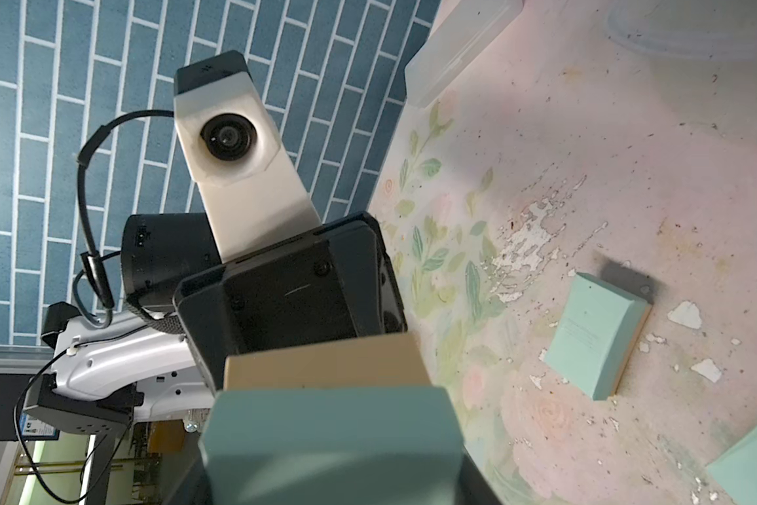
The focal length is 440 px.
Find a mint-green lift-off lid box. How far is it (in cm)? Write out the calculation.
Pixel: (605, 315)
Edge pixels: (573, 384), (615, 287)
Apparent size = √((615 - 573)² + (384 - 287)²) = 106 px
Physical size ≈ 7.9 cm
Depth = focal length × physical size / apparent size = 440 × 7.9 / 106 = 32.8 cm
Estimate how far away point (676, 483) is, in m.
0.306
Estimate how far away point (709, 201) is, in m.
0.313
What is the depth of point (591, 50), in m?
0.414
